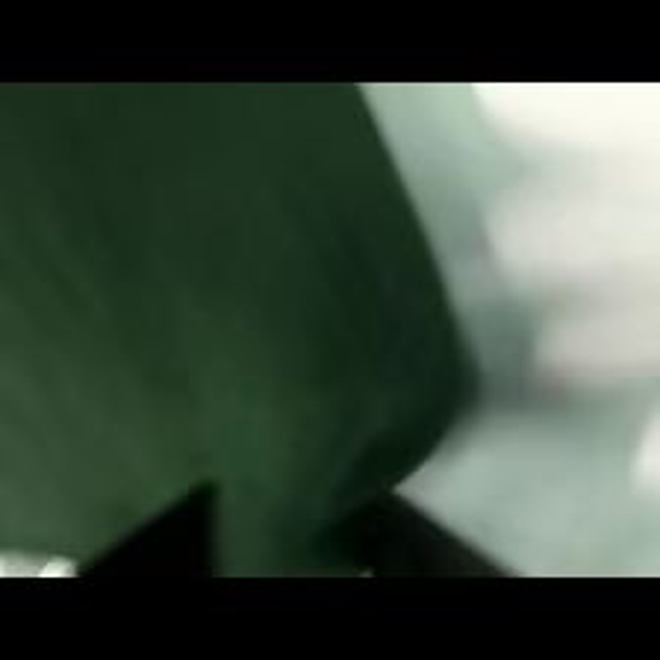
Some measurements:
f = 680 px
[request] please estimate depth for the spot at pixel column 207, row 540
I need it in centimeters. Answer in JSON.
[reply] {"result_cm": 17.5}
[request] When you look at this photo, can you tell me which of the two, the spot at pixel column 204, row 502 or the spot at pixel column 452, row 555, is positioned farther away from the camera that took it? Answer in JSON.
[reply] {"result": "spot at pixel column 204, row 502"}
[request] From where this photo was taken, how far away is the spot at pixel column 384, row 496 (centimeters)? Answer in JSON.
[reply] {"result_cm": 18.1}
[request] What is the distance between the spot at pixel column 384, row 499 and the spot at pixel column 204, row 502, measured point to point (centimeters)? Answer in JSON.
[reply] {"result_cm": 4.7}
